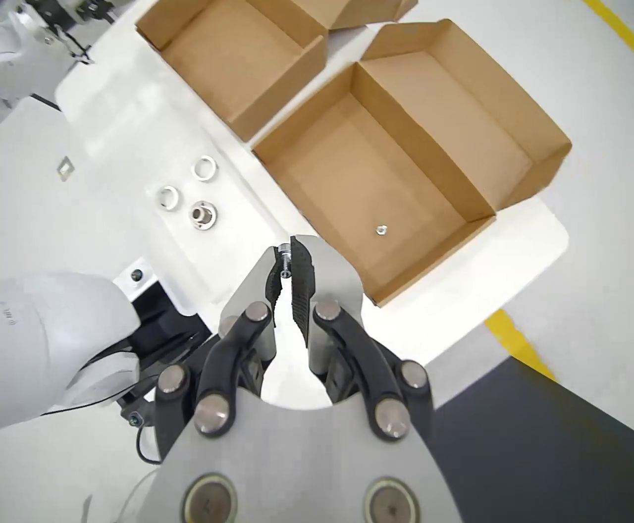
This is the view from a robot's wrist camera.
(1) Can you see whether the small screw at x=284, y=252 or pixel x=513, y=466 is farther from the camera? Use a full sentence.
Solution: Of the pair the small screw at x=284, y=252 and pixel x=513, y=466, the one farther out is pixel x=513, y=466.
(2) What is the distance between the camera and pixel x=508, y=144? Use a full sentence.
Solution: From where the picture was taken, pixel x=508, y=144 is about 40.8 cm away.
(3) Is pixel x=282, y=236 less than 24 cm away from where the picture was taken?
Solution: no
